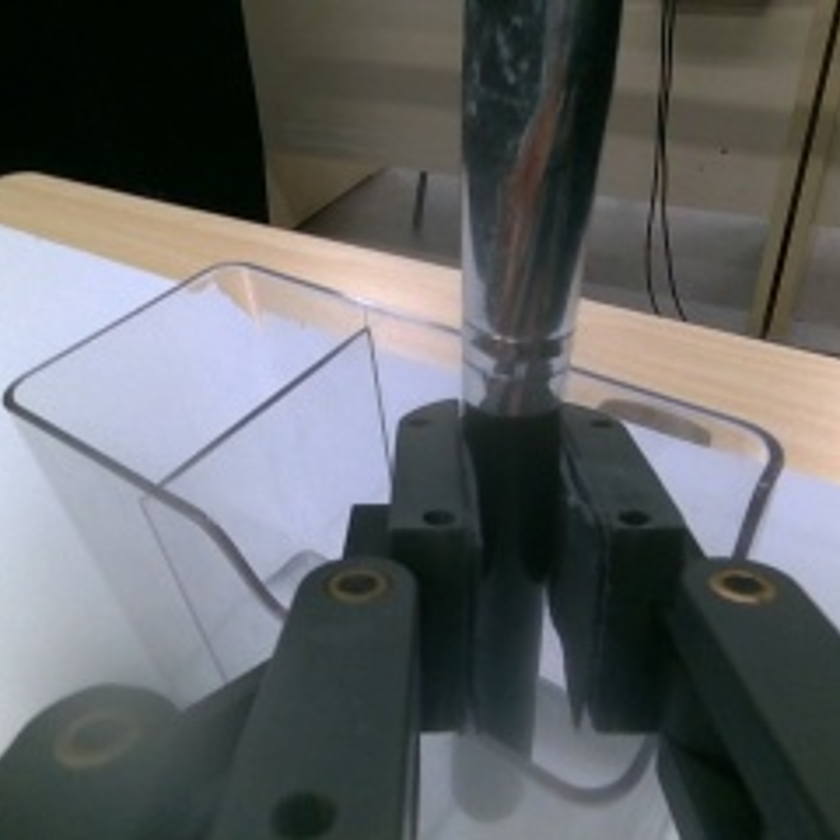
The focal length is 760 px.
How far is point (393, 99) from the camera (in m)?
1.487
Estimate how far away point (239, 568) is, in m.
0.116
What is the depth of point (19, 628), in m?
0.224
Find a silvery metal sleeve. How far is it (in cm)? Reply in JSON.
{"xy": [537, 43], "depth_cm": 6.7}
